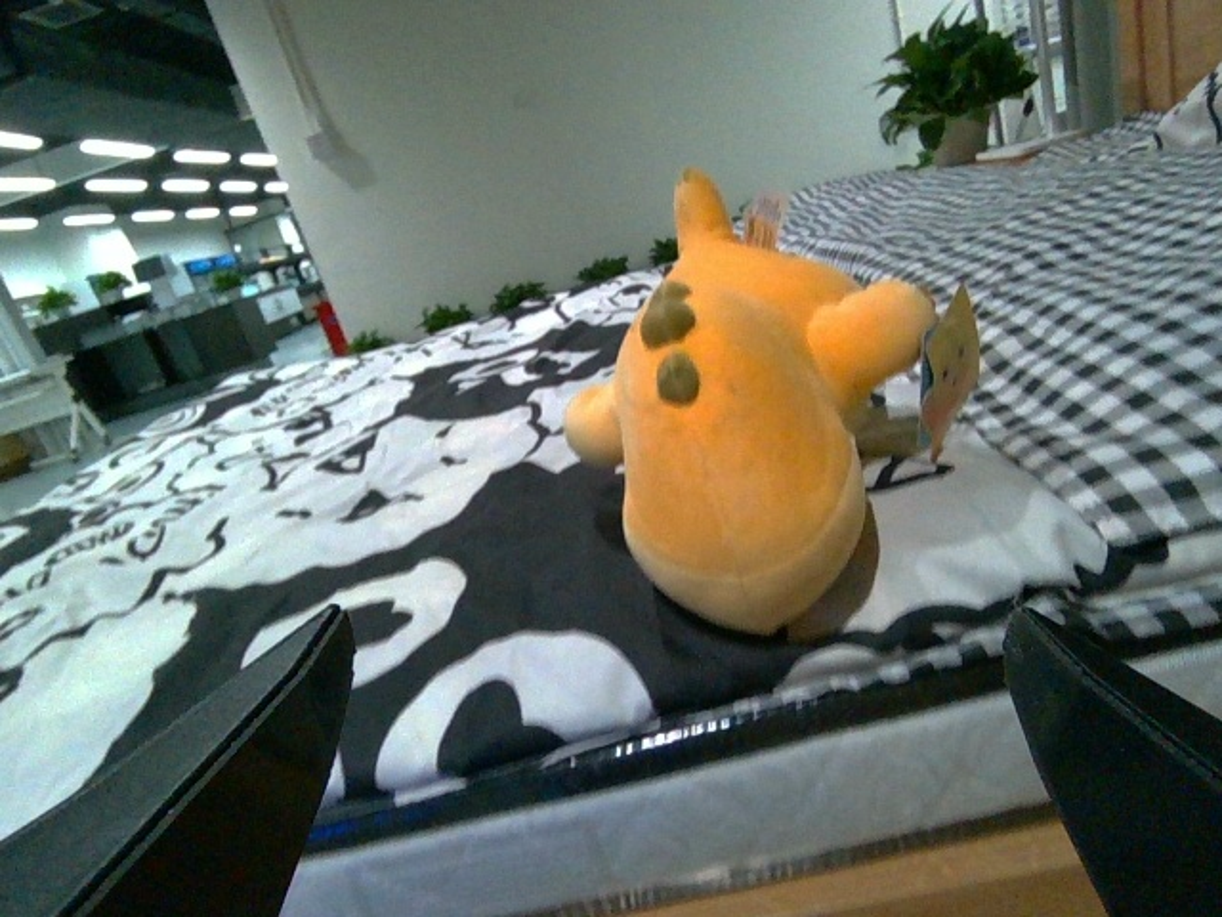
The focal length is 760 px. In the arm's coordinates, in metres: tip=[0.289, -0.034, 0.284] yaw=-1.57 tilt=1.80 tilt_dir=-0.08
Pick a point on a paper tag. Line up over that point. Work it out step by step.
Paper tag: at (940, 392)
Spot straight below the gripper: below the picture
Gap right in the picture ≈ 0.135 m
Gap up in the picture ≈ 0.262 m
Picture right, in the arm's axes = (cos(yaw), sin(yaw)) = (cos(-1.57), sin(-1.57)) = (0.001, -1.000)
Picture up, in the arm's axes = (-sin(yaw), cos(yaw)) = (1.000, 0.001)
Move = gap right · picture right + gap up · picture up = 0.135 · (0.001, -1.000) + 0.262 · (1.000, 0.001) = (0.262, -0.135) m
New position = tip + move = (0.289, -0.034) + (0.262, -0.135) = (0.551, -0.169) m
Distance to move = √(0.262² + (-0.135)²) = 0.295 m
Already lined up (within 0.02 m)? 0.295 ≥ 0.02, so no
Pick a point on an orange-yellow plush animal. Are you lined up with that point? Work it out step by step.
Orange-yellow plush animal: at (757, 352)
Spot straight below the gripper: below the picture
Gap right in the picture ≈ 0.048 m
Gap up in the picture ≈ 0.195 m
Picture right, in the arm's axes = (cos(yaw), sin(yaw)) = (cos(-1.57), sin(-1.57)) = (0.001, -1.000)
Picture up, in the arm's axes = (-sin(yaw), cos(yaw)) = (1.000, 0.001)
Move = gap right · picture right + gap up · picture up = 0.048 · (0.001, -1.000) + 0.195 · (1.000, 0.001) = (0.195, -0.048) m
New position = tip + move = (0.289, -0.034) + (0.195, -0.048) = (0.484, -0.082) m
Distance to move = √(0.195² + (-0.048)²) = 0.201 m
Lined up (within 0.02 m)? 0.201 ≥ 0.02, so no
